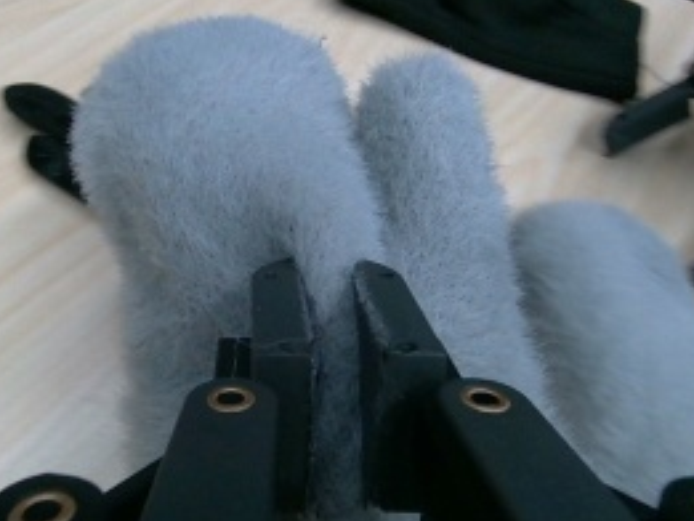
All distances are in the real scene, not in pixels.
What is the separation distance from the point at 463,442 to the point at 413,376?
0.56 inches

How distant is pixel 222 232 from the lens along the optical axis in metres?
0.114

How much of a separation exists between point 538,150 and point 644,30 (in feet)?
0.484

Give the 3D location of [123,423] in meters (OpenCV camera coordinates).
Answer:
(-0.075, 0.055, 0.185)

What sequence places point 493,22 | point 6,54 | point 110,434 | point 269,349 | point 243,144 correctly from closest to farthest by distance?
point 269,349, point 243,144, point 110,434, point 6,54, point 493,22

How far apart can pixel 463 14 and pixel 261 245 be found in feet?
0.888

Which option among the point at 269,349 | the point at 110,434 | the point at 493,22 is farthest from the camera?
the point at 493,22

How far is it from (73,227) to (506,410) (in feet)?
0.665

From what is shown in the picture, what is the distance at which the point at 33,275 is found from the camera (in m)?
0.207

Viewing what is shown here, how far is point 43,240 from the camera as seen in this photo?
21.7 centimetres

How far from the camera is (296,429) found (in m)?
0.076

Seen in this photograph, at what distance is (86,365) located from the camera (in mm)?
193

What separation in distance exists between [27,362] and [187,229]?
117mm

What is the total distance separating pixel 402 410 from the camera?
78 millimetres

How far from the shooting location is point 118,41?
29.0 centimetres

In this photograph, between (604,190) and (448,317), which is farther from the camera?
(604,190)

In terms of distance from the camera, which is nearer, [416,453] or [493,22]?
[416,453]

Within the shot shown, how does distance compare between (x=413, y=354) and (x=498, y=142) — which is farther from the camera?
(x=498, y=142)

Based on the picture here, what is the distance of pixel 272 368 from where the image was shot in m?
0.077

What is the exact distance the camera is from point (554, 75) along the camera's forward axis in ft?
1.085

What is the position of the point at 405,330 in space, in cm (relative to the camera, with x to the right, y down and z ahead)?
(0.8, 1.0, 8.3)

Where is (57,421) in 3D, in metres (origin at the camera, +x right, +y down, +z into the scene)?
(-0.097, 0.054, 0.181)

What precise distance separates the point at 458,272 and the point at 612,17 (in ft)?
0.982
